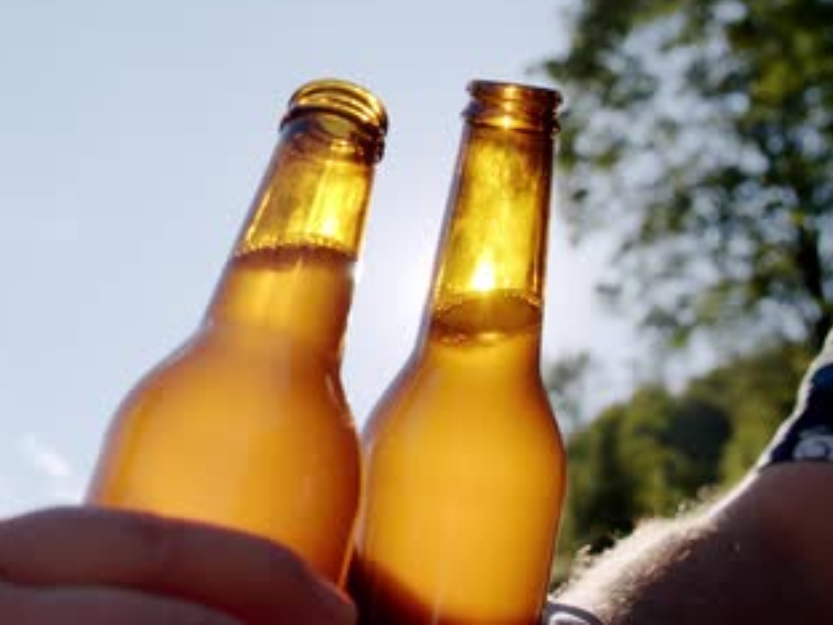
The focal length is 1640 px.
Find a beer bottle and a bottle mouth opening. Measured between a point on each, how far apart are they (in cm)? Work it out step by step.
Beer bottle: at (265, 353), depth ≈ 43.8 cm
Bottle mouth opening: at (513, 105), depth ≈ 50.2 cm
Offset in the image plane ≈ 10.6 cm
Depth offset = 50.2 − 43.8 = 6.4 cm
Total distance = √(offset in the image plane² + depth offset²) = √(10.6² + 6.4²) = 12.4 cm
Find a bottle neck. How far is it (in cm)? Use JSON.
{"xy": [495, 233], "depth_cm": 48.2}
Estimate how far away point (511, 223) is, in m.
0.482
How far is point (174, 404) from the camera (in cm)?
42.4
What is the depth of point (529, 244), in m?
0.479
